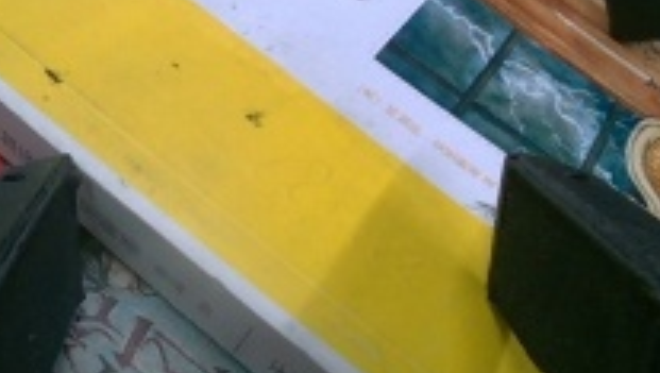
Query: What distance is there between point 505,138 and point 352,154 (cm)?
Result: The distance is about 3.3 centimetres.
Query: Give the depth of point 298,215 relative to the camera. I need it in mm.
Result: It's roughly 97 millimetres from the lens.
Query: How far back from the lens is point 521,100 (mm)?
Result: Close to 136 millimetres.
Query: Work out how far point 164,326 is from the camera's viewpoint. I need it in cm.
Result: 10.3 centimetres, roughly.
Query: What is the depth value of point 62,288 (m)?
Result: Roughly 0.081 metres from the viewpoint.
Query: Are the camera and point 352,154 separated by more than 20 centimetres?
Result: no
